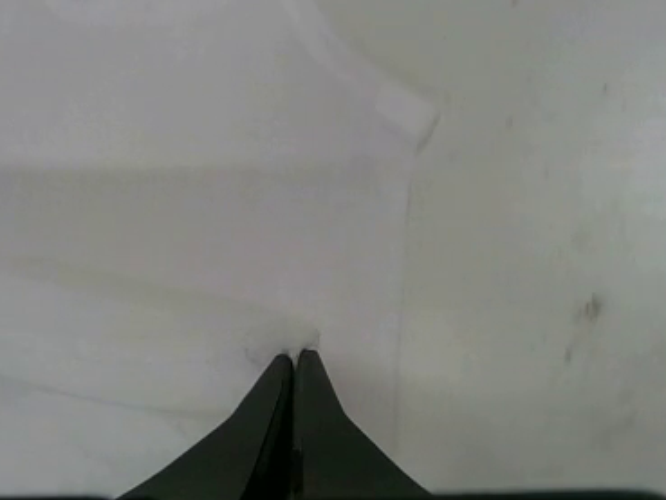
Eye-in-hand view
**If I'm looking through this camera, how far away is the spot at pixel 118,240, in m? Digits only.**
0.340

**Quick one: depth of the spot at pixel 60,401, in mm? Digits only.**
346

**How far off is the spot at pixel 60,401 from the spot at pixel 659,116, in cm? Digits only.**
29.3

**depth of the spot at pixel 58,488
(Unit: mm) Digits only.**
344

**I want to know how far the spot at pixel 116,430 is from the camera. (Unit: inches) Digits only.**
13.1

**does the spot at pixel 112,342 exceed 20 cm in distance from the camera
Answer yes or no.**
yes

